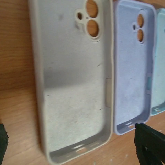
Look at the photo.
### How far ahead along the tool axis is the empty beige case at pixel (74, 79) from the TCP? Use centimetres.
Roughly 4.0 cm

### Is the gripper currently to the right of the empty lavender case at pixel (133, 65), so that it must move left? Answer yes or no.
No

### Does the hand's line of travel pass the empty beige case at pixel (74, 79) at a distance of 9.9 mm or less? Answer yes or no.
No

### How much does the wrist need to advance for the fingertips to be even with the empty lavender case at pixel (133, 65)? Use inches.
Roughly 3.5 in

